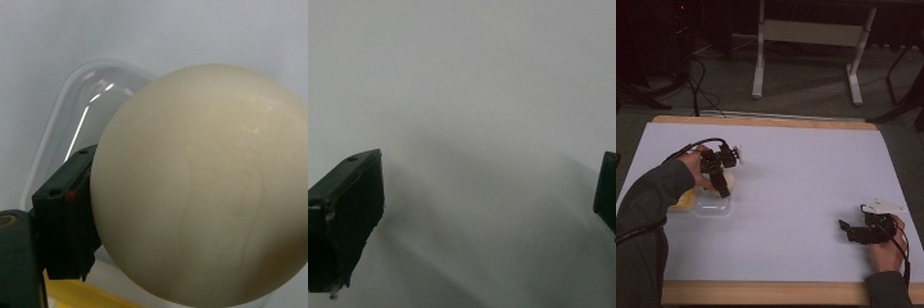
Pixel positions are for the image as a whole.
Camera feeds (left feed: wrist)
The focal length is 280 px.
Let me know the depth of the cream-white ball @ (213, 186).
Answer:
Depth: 68 mm.
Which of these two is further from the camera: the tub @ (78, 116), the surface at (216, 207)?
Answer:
The tub @ (78, 116) is further away.
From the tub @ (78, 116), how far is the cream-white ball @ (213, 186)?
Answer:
They're about 101 mm apart.
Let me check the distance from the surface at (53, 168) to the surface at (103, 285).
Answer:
About 69 mm, straight-line.
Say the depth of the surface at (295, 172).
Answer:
That's 67 mm.
